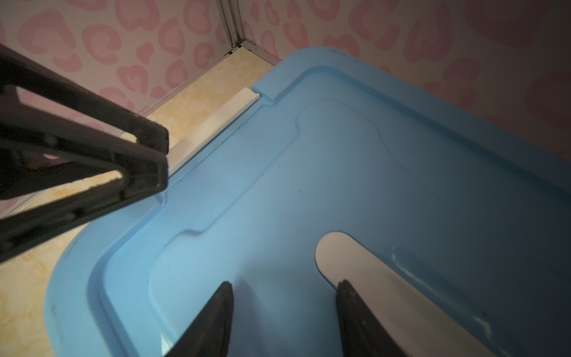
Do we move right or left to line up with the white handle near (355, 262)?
right

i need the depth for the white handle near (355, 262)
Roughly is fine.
around 4 in

